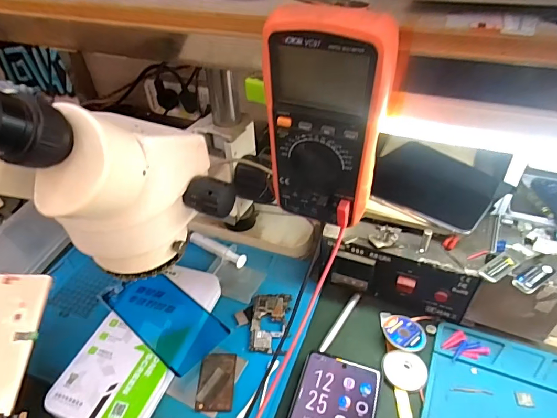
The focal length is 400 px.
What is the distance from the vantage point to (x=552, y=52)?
26.3 cm

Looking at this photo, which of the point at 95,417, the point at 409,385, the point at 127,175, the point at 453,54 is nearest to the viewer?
the point at 127,175

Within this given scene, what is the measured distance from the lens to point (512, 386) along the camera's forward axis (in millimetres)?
382

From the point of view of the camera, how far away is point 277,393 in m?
0.382

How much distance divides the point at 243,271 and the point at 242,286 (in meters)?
0.025

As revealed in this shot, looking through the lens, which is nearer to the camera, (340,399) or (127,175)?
(127,175)

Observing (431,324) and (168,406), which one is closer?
(168,406)

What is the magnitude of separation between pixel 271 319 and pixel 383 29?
311mm

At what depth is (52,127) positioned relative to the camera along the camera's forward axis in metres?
0.219

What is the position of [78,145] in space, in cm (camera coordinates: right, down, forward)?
(-12.1, -3.8, 24.1)

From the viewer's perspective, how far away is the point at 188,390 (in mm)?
393

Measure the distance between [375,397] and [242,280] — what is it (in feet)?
0.676

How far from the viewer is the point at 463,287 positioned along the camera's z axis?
0.399 m

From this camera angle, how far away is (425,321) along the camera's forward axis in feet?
1.444

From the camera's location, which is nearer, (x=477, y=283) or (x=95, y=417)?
(x=95, y=417)

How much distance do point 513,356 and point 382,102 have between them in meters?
0.300

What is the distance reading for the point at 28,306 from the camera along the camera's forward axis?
40.2 centimetres

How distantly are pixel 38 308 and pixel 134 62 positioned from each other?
61.5 centimetres

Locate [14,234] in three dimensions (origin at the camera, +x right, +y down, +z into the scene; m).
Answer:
(-0.391, 0.039, 0.580)

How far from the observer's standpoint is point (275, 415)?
0.367 metres

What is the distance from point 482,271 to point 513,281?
1.08 inches

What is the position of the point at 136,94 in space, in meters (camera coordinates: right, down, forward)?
(-0.275, -0.219, 0.780)

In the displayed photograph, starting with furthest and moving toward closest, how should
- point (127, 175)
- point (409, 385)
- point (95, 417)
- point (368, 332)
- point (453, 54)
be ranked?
point (368, 332) → point (409, 385) → point (95, 417) → point (453, 54) → point (127, 175)
